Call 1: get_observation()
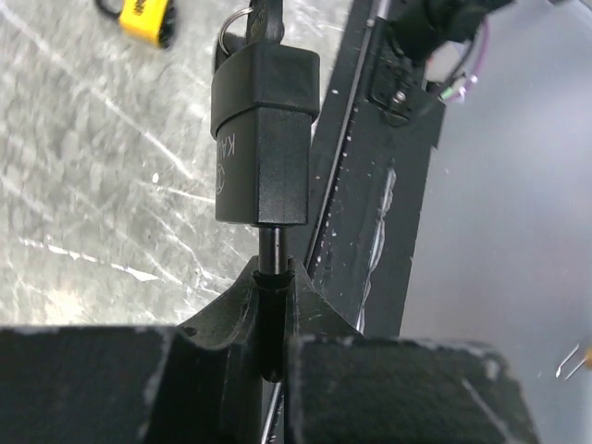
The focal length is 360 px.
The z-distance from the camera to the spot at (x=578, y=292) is 0.53 meters.
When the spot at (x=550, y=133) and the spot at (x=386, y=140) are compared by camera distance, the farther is the spot at (x=550, y=133).
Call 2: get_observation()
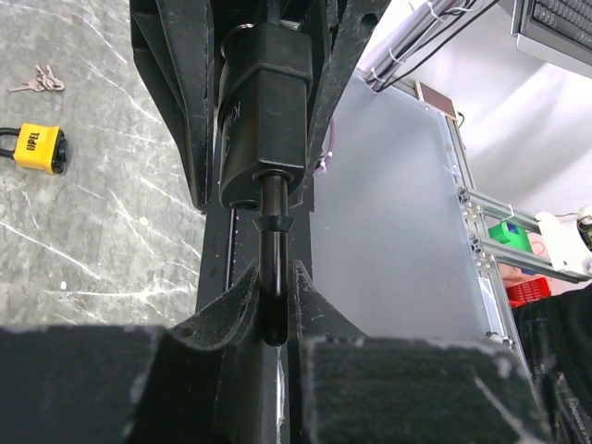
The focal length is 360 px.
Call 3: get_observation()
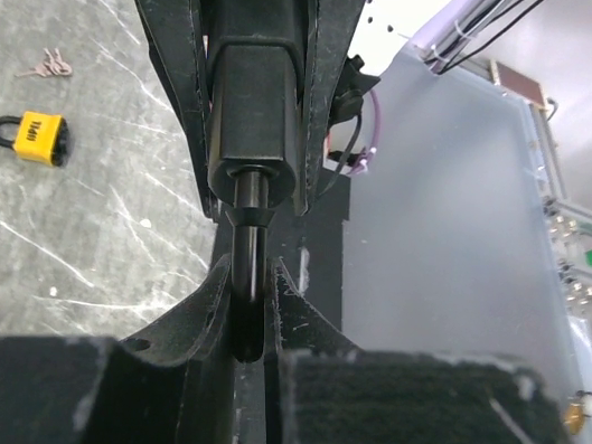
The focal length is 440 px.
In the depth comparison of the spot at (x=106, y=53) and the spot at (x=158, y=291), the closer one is the spot at (x=158, y=291).
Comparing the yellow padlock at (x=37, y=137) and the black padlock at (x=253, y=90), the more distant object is the yellow padlock.
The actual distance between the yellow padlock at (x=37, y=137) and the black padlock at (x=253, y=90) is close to 0.37 meters.
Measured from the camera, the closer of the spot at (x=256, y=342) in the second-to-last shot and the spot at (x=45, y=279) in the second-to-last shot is the spot at (x=256, y=342) in the second-to-last shot.
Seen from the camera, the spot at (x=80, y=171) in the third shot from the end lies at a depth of 0.30 meters.
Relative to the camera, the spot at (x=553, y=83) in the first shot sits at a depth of 0.57 meters.
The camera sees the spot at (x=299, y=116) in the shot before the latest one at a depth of 0.11 meters.
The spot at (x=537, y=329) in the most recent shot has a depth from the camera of 0.62 meters.
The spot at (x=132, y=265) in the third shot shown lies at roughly 0.41 meters from the camera.
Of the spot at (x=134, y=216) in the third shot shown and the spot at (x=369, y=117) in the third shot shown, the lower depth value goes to the spot at (x=134, y=216) in the third shot shown.
